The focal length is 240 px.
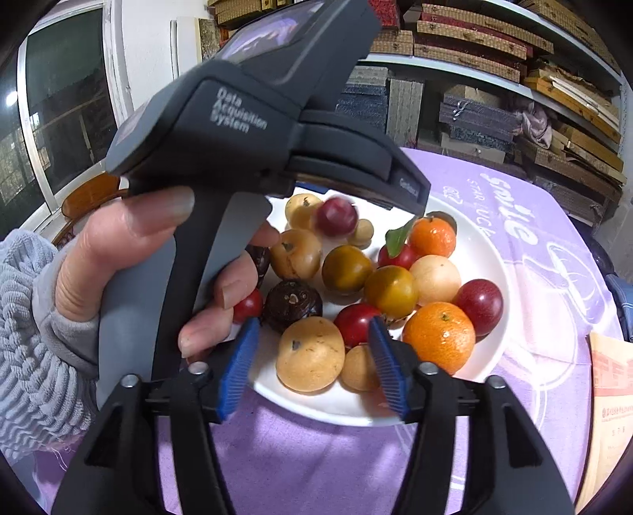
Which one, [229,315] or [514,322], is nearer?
[229,315]

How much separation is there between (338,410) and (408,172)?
118 mm

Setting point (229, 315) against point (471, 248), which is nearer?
point (229, 315)

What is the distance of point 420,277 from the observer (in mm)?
166

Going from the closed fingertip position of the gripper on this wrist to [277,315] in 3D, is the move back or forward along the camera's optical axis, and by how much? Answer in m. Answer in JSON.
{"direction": "forward", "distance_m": 0.028}

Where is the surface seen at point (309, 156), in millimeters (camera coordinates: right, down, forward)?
(-1, -28, 62)

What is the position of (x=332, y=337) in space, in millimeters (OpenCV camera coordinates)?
(11, 42, 128)

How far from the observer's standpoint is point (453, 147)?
3.067 ft

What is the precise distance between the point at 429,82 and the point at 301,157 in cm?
136.1

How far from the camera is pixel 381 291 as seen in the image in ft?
0.499

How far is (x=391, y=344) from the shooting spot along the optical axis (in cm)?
9.8

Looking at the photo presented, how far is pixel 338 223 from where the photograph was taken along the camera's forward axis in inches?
7.61

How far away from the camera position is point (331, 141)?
6.0cm

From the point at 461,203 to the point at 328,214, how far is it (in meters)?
0.245

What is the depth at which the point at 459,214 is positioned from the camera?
218 mm

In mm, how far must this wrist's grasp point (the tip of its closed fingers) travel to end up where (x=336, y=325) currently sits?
23

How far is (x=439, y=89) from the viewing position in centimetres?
88.3

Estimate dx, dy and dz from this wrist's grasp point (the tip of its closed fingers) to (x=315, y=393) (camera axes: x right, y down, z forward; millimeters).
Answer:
(1, 43, 2)

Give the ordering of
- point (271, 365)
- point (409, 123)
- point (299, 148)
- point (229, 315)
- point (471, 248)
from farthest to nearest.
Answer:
point (409, 123), point (471, 248), point (271, 365), point (229, 315), point (299, 148)

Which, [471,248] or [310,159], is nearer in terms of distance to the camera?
[310,159]

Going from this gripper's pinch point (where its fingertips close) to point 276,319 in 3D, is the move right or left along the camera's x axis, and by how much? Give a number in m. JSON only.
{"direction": "left", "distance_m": 0.025}

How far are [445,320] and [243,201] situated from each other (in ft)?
0.395

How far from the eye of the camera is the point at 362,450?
112 millimetres

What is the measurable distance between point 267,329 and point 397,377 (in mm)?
109

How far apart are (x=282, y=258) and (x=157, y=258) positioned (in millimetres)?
119

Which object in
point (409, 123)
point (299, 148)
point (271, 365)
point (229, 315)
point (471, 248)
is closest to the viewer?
point (299, 148)

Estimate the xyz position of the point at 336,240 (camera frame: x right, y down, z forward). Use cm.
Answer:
(2.1, -1.7, 20.9)
